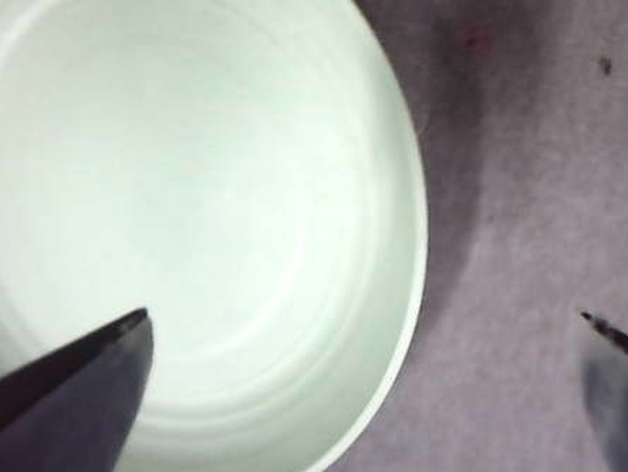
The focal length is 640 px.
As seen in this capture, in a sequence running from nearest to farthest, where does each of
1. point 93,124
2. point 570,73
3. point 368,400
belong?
point 570,73 → point 368,400 → point 93,124

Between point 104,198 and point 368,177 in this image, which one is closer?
point 368,177

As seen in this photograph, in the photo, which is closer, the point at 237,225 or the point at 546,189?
the point at 546,189

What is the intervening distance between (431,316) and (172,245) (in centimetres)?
9.4

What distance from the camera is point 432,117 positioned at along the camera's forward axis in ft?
0.626

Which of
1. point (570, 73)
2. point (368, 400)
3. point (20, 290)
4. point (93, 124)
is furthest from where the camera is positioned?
point (20, 290)

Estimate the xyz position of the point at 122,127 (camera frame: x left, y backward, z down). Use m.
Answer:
(0.066, -0.228, -0.038)

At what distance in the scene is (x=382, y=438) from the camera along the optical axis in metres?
0.221

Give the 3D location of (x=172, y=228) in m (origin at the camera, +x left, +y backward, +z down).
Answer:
(0.049, -0.230, -0.003)

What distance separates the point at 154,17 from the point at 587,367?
0.560ft

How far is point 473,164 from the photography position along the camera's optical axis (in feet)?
0.623

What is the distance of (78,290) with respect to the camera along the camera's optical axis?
0.250 m

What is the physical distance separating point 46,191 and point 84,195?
0.016m

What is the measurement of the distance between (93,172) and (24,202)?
1.30 inches

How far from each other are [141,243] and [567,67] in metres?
0.155

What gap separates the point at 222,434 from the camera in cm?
24.2

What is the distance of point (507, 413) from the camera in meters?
0.204

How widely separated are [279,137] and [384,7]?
5.3cm

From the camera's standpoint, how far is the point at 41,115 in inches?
9.38

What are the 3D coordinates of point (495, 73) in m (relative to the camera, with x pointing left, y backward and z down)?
(-0.053, -0.182, -0.048)

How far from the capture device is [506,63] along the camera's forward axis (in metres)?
0.180

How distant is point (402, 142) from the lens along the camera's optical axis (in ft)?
0.600

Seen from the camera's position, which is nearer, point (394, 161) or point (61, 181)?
point (394, 161)
